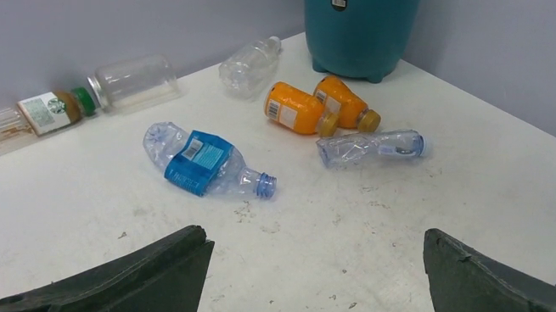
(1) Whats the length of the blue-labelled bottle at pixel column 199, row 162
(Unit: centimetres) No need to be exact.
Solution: approximately 20 cm
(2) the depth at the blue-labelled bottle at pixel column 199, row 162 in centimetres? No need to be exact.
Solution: approximately 52 cm
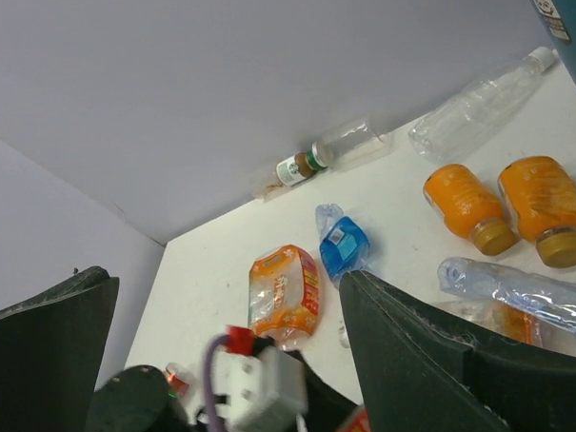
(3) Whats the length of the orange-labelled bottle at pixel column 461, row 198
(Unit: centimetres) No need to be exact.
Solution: approximately 12 cm
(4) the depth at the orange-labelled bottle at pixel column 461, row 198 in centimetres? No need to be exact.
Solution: approximately 49 cm
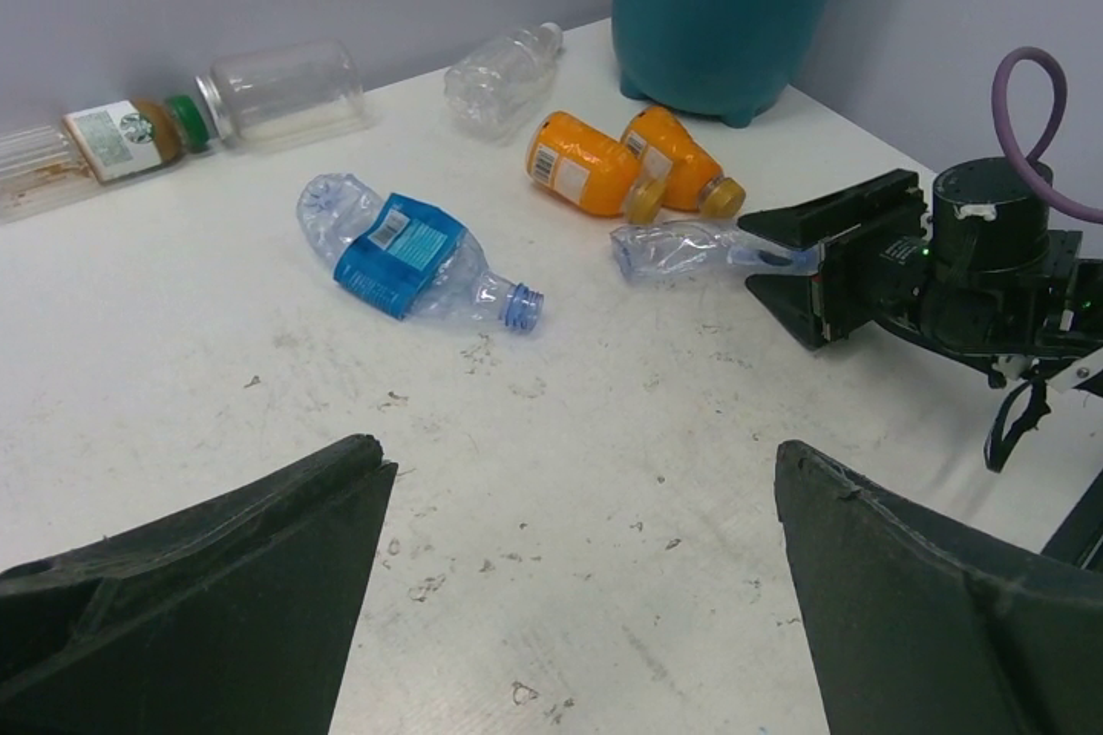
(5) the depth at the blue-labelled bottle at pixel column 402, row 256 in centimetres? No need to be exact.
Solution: approximately 50 cm
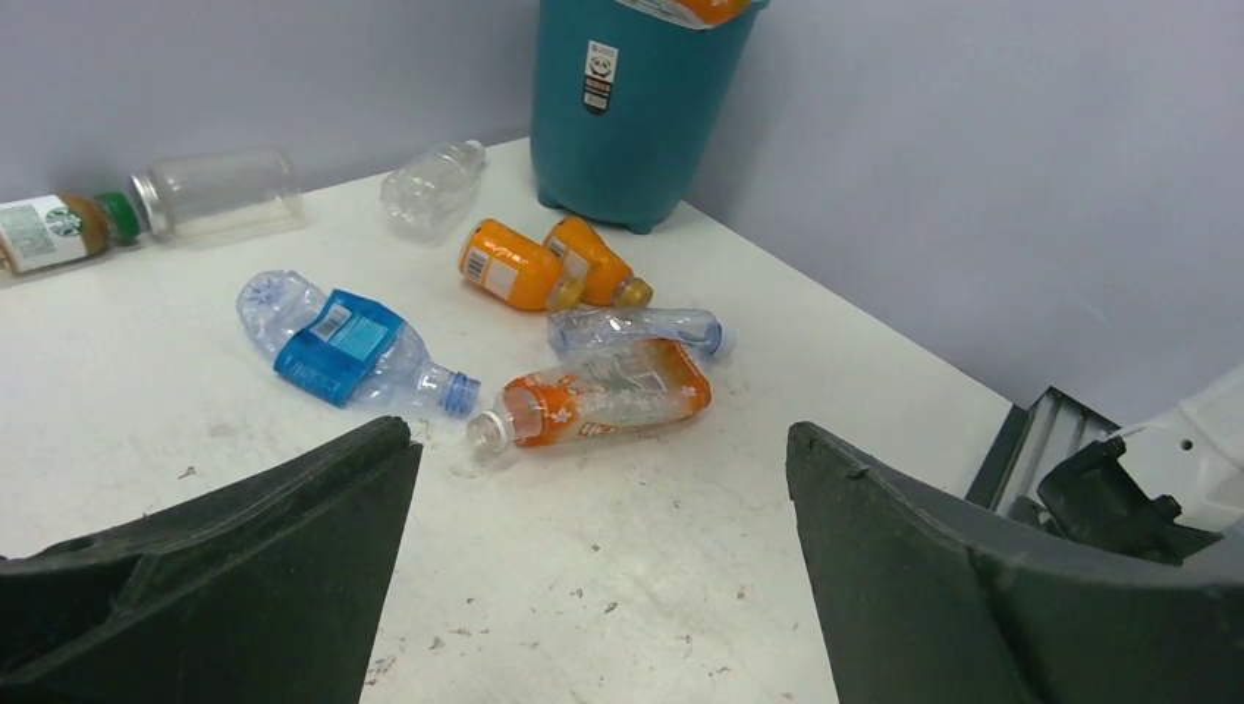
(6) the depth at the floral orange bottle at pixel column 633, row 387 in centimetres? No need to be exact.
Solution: approximately 52 cm
